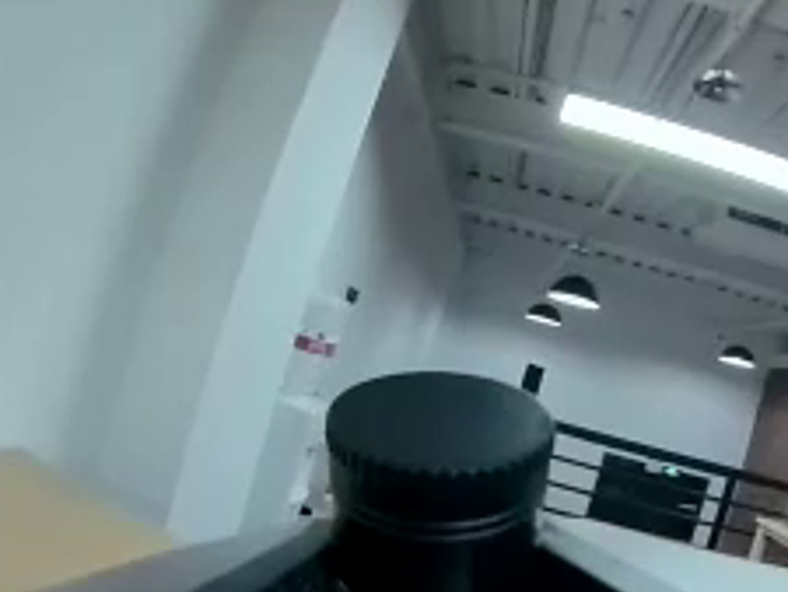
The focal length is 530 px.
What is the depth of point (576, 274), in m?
4.829
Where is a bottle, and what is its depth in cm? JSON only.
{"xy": [460, 523], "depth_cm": 8.0}
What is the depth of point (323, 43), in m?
1.418
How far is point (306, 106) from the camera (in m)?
1.431
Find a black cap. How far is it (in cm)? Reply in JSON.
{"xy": [439, 457], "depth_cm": 8.1}
